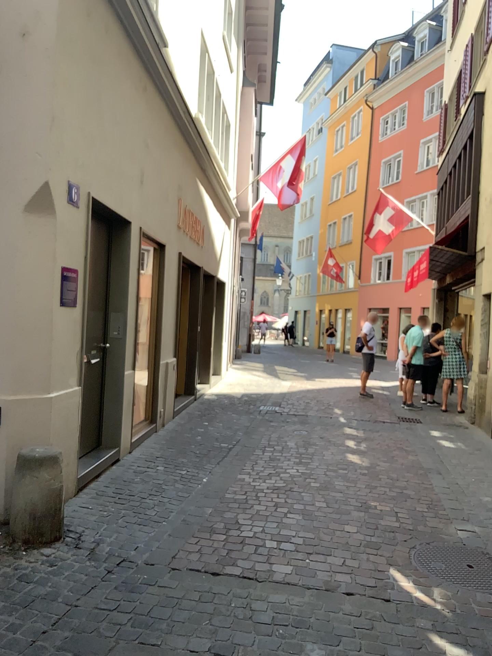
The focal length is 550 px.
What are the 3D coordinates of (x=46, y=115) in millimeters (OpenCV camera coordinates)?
(-1317, -1382, 3604)

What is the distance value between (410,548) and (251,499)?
130 centimetres

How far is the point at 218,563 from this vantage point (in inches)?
127

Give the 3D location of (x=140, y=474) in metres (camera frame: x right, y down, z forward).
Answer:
(-0.95, 1.32, 4.91)

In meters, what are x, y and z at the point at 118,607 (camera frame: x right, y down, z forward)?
(-0.63, 1.38, 2.70)

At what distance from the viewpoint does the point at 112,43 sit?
181 inches

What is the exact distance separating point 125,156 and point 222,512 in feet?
10.5

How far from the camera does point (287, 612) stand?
2.73 meters

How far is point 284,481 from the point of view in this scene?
4941 mm

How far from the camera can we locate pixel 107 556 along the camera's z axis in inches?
128

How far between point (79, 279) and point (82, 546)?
1.88 meters

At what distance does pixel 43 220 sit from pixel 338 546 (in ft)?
9.55

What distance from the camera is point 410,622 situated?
2715mm

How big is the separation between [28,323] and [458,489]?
3.94m

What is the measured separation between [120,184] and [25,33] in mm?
1517

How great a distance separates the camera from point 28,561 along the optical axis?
310 centimetres

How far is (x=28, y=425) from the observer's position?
366cm

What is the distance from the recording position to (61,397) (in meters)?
3.93
